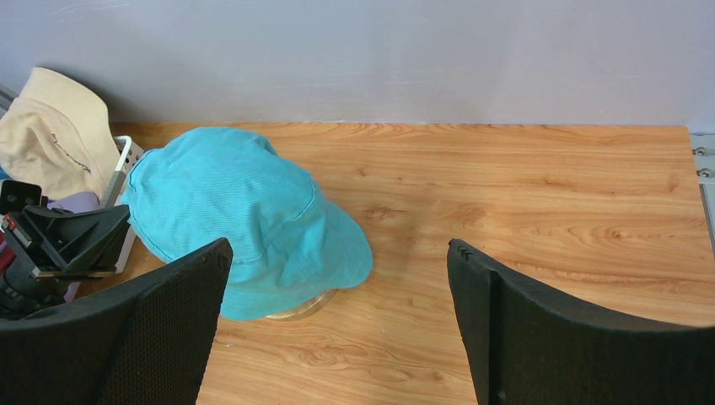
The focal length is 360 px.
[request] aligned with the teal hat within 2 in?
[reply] nope
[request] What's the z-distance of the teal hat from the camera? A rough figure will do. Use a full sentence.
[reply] From where the picture was taken, the teal hat is about 11 in away.
